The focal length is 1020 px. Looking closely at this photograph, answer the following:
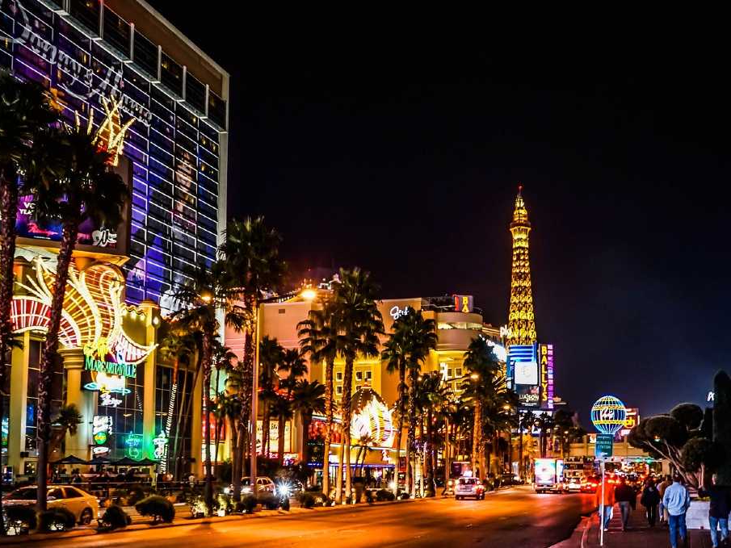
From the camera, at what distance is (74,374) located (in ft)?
228

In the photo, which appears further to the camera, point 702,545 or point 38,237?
point 38,237

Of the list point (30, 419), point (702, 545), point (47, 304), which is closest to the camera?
point (702, 545)

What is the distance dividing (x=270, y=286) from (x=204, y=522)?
48.9 ft

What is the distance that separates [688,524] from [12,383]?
152ft

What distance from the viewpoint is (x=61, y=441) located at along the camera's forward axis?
6806cm

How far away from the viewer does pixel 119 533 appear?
109 feet

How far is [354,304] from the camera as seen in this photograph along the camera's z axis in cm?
6388

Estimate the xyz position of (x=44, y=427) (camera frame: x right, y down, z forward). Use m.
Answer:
(-11.18, 5.35, 36.19)

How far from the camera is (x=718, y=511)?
2309 centimetres

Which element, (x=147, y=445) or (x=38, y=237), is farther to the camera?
(x=147, y=445)

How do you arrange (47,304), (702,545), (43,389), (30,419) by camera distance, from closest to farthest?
(702,545), (43,389), (47,304), (30,419)

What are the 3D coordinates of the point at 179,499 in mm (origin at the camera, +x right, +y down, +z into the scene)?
(-10955, 13321, 60935)

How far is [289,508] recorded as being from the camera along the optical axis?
51.9 metres

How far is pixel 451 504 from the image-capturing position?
60.7 meters

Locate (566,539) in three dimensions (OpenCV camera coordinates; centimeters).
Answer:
(591, 781, 2968)

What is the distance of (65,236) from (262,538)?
15037 millimetres

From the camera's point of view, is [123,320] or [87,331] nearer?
[87,331]

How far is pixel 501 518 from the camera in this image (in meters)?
41.8

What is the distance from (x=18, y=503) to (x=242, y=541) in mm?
10662

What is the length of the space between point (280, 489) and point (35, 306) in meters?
17.6

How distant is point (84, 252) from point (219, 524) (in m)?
31.1

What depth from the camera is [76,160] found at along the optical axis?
35.9m
